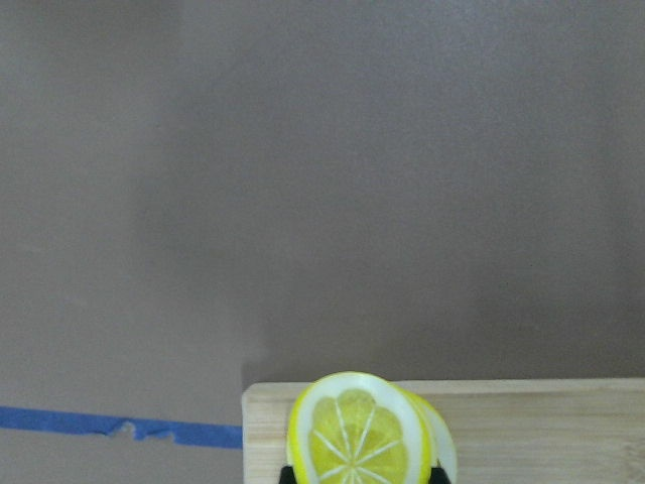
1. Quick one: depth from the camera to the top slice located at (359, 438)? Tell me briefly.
Its depth is about 15.4 cm.
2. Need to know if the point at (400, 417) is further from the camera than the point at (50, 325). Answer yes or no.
No
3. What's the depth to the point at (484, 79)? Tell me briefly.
21.1 cm, roughly.
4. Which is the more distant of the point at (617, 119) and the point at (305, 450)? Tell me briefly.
The point at (617, 119) lies farther out.
